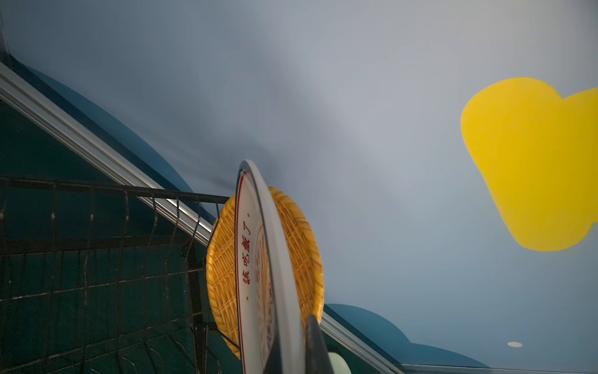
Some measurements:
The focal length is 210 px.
What is the depth value of the spot at pixel (440,139)? Give it in inches. -> 9.1 inches
Quick one: the spot at pixel (371,243) or the spot at pixel (495,347), which is farther out from the camera? -> the spot at pixel (495,347)
Does the camera see the spot at pixel (86,153) at a greater distance than the spot at pixel (370,312)? (yes/no) -> no
How far do you reckon the spot at pixel (495,347) is from the spot at pixel (296,91)? Give it in inches. -> 26.9 inches
i need the depth for the spot at pixel (452,213)
Give it in inches. -> 11.4 inches
